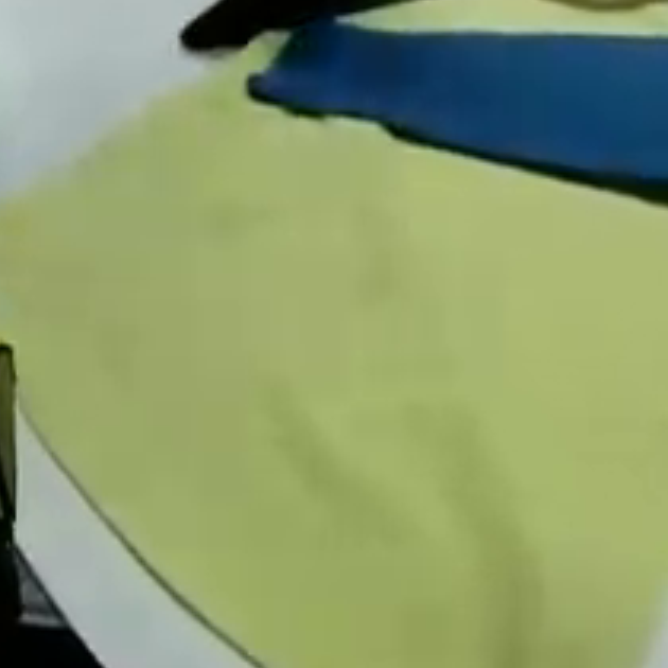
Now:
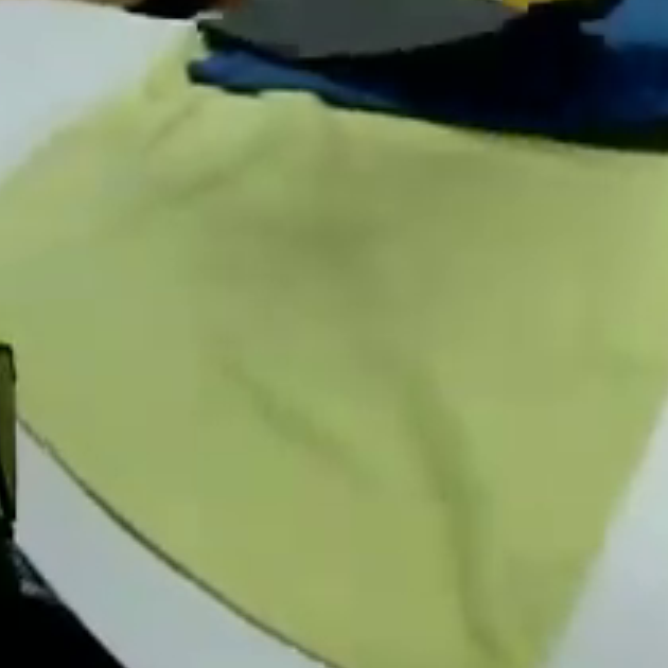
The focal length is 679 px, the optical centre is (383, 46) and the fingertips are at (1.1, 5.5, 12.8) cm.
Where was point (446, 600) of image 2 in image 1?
out of view
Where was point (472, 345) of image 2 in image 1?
[528, 399]
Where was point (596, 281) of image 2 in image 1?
[666, 350]
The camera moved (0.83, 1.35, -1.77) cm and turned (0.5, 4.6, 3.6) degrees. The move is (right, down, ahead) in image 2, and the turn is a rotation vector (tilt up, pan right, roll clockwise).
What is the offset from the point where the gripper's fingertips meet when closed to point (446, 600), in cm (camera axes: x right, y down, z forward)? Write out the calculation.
Match in image 1: out of view, so can't triangulate
Depth by eye: about 13.5 cm
Right of the camera: about 1.7 cm
Down from the camera: about 14.7 cm
From the fingertips = (right, down, depth) - fingertips = (1.7, 14.7, 13.5) - (1.1, 5.5, 12.8) = (0.6, 9.2, 0.7) cm
Would closing now pinch that exact spot? no
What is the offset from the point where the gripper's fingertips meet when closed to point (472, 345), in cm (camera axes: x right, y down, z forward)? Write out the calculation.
Match in image 1: (528, 399)
Lens distortion: too large to triangulate
Depth by eye: about 20.8 cm
Right of the camera: about 2.9 cm
Down from the camera: about 9.9 cm
From the fingertips = (right, down, depth) - fingertips = (2.9, 9.9, 20.8) - (1.1, 5.5, 12.8) = (1.8, 4.4, 8.0) cm
Would closing now pinch that exact spot? no
